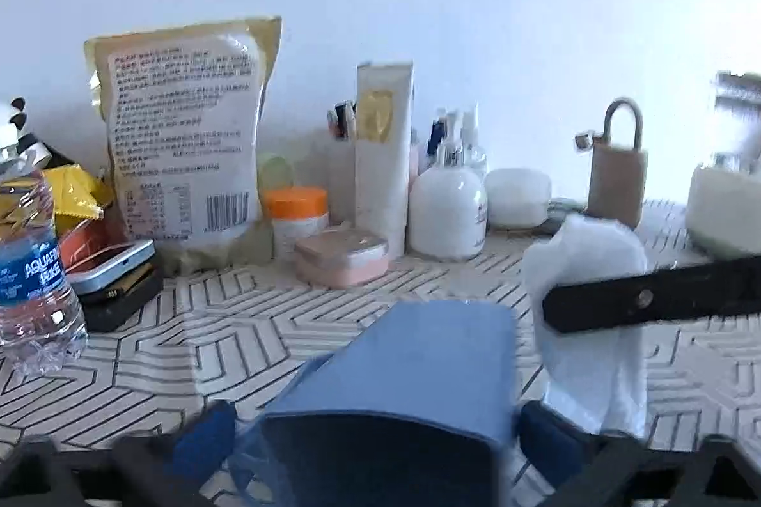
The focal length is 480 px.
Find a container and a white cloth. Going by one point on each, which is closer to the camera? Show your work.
Container: at (298, 211), depth ≈ 42.6 cm
White cloth: at (596, 369), depth ≈ 16.5 cm
Compare the depths: 16.5 < 42.6
Closer to the camera: white cloth
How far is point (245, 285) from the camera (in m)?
0.390
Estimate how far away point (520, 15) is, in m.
0.562
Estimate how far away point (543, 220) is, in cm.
51.7
